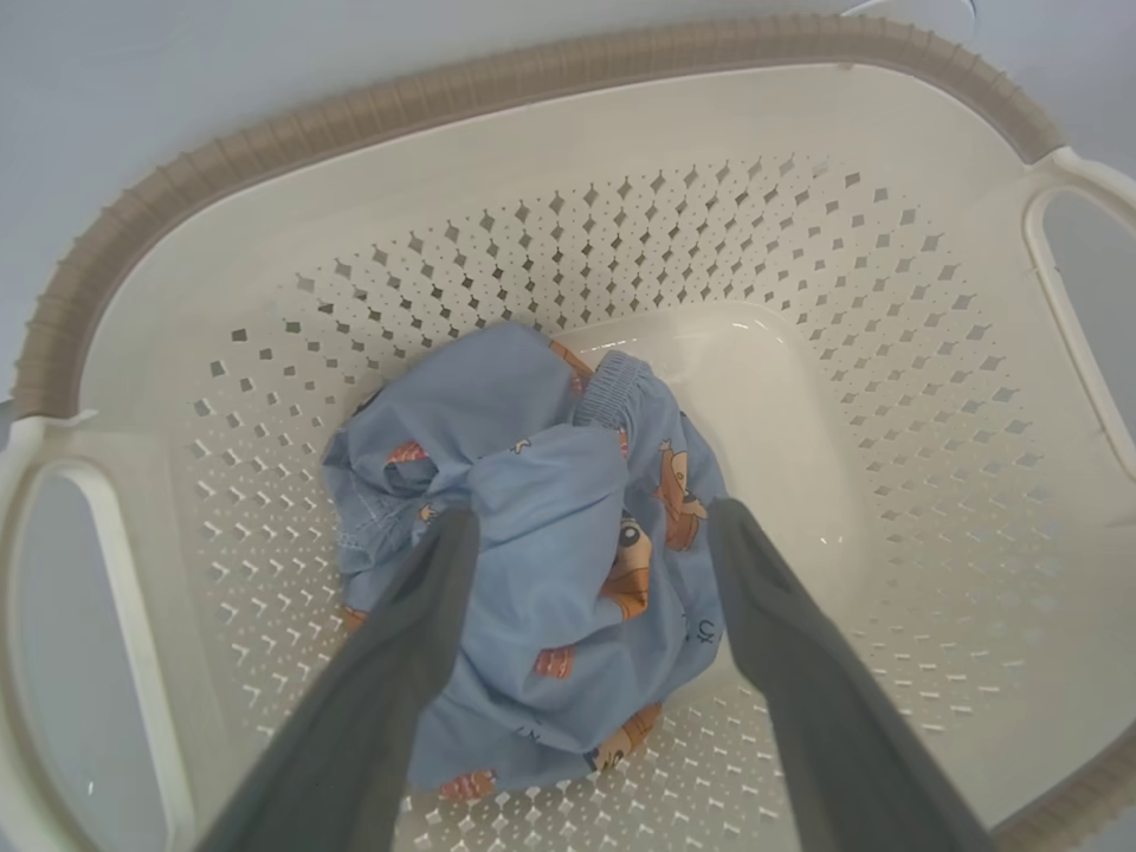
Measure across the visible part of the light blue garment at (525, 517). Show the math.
True size ≈ 17.0 cm
Edge pixels: (461, 340), (606, 739)
Size in the image = √((606 − 461)² + (739 − 340)²) = 425 px
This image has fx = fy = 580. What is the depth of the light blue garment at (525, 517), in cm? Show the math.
Distance from the camera = focal length × true size ÷ size in the image = 580 × 17.0 ÷ 425 = 23.2 cm
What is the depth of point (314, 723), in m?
0.06
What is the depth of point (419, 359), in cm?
25.5
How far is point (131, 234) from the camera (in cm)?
14.0
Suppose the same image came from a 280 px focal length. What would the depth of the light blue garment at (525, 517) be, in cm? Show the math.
Distance from the camera = focal length × true size ÷ size in the image = 280 × 17.0 ÷ 425 = 11.2 cm
